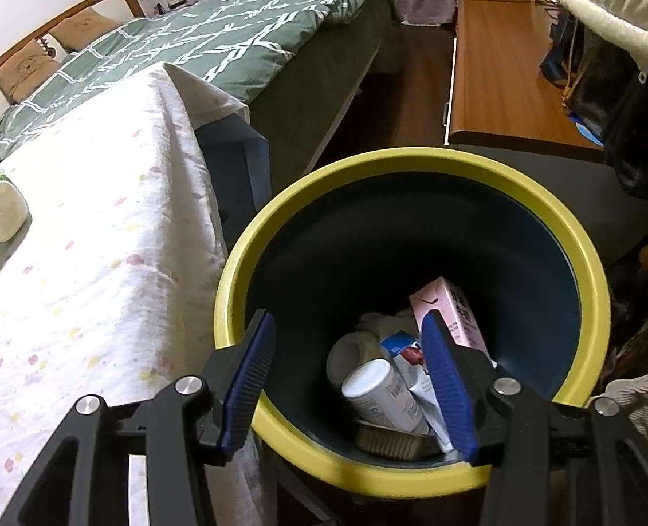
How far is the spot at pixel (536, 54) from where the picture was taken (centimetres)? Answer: 57.0
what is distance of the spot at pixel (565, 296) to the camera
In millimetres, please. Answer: 183
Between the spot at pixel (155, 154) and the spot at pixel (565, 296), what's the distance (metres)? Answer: 0.306
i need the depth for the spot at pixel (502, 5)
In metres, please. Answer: 0.818
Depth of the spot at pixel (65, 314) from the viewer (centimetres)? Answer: 16.0
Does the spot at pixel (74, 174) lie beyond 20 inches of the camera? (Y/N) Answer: N.
